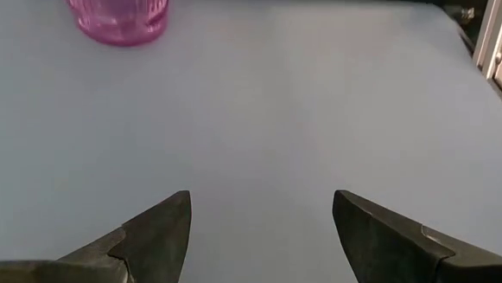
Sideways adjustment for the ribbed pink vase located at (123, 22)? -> left by 0.084 meters
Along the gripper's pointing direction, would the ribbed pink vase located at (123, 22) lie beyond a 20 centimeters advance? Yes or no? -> no
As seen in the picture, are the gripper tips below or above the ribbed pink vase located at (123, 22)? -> below
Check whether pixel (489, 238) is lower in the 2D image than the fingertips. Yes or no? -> yes
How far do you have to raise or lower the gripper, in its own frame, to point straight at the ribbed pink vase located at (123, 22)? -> up by 0.075 meters
